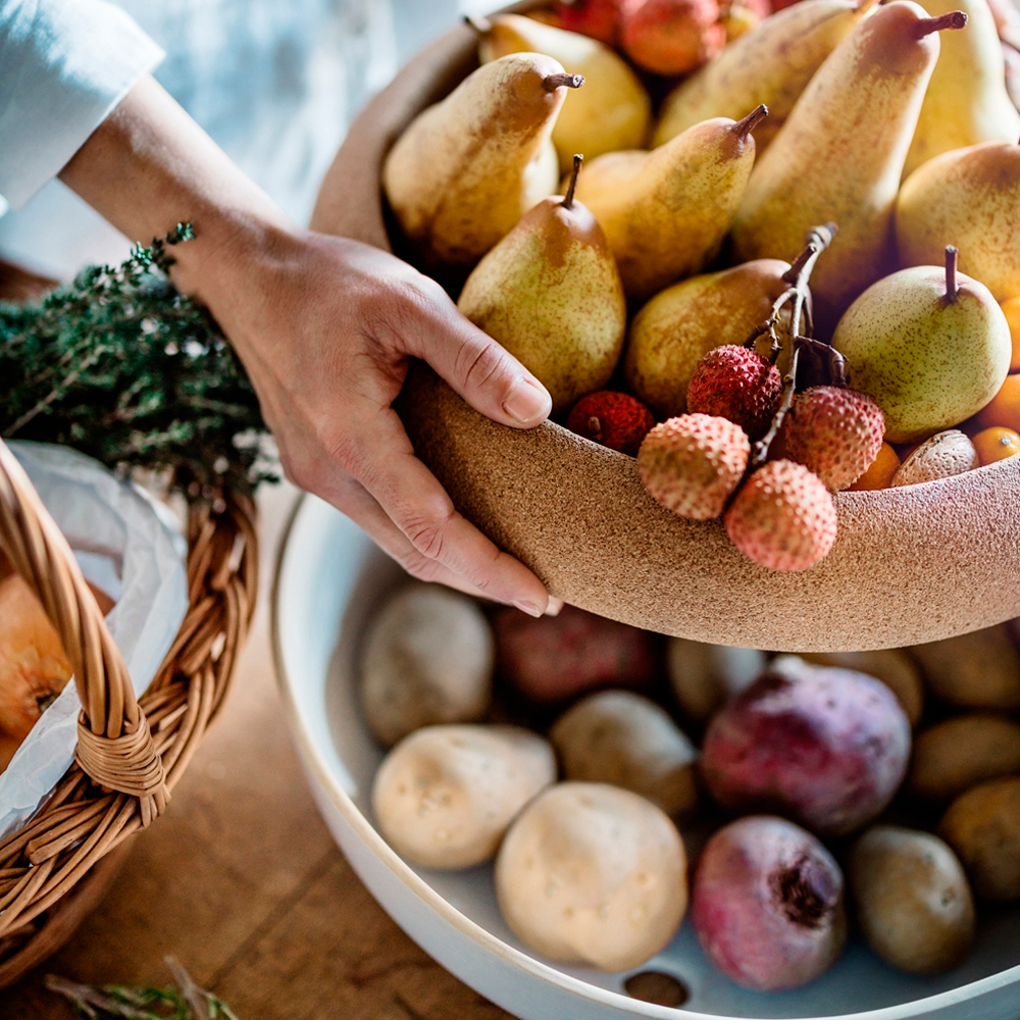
the depth at the lychee at x=694, y=464? Use metres. Use a full sentence.
=> The lychee at x=694, y=464 sits 0.391 meters from the camera.
Which of the potato at x=592, y=876 and the spot at x=410, y=676 is at the greater distance from the camera? Use a full sentence.
=> Of the pair the potato at x=592, y=876 and the spot at x=410, y=676, the one farther out is the spot at x=410, y=676.
Where along the depth axis is the pear at x=553, y=298, counting from the camera? Use metres. Use a full sentence.
=> The pear at x=553, y=298 appears at a camera distance of 0.448 meters.
How far does the camera sit from the brown potato at x=911, y=899? Use metres. Use a full sentence.
=> The brown potato at x=911, y=899 is at a depth of 0.511 meters.
